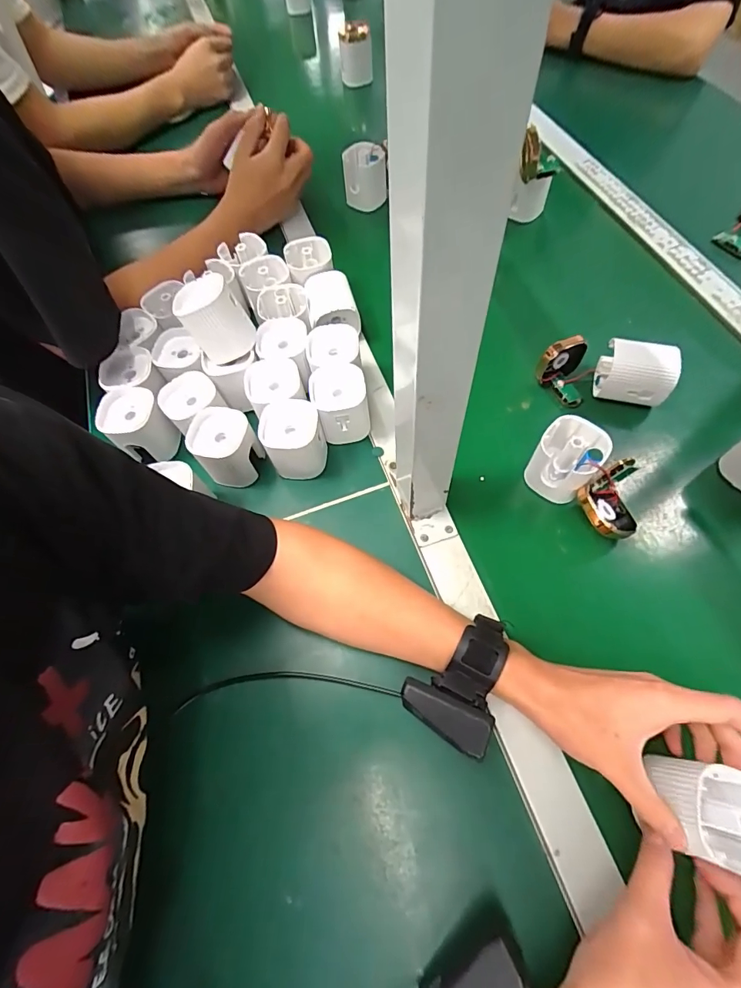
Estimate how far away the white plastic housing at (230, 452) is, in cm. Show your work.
Endpoints: (224, 407), (224, 486)
True span ~ 7.9 cm
Span in the image = 486 - 407 = 79 px
Focal length ~ 440 px
Distance = focal length * true span / span in the image = 440 * 7.9 / 79 = 44.0 cm
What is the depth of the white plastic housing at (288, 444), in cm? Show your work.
Endpoints: (294, 398), (294, 480)
True span ~ 8.1 cm
Span in the image = 480 - 398 = 82 px
Distance = focal length * true span / span in the image = 440 * 8.1 / 82 = 43.5 cm
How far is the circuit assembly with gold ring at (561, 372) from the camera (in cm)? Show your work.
Endpoints: (572, 336), (572, 408)
True span ~ 7.7 cm
Span in the image = 408 - 336 = 72 px
Distance = focal length * true span / span in the image = 440 * 7.7 / 72 = 47.1 cm
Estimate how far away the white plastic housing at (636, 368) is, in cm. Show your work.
Endpoints: (596, 367), (679, 379)
True span ~ 8.8 cm
Span in the image = sqrt((679 - 596)**2 + (379 - 367)**2) = 84 px
Distance = focal length * true span / span in the image = 440 * 8.8 / 84 = 46.1 cm
